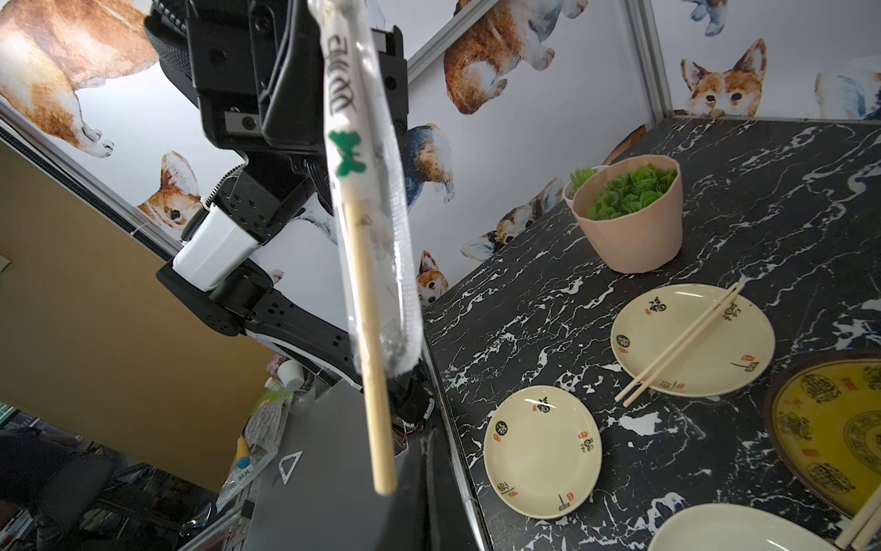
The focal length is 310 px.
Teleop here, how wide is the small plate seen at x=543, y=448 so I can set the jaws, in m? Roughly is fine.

0.15 m

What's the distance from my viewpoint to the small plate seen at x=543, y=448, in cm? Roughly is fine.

40 cm

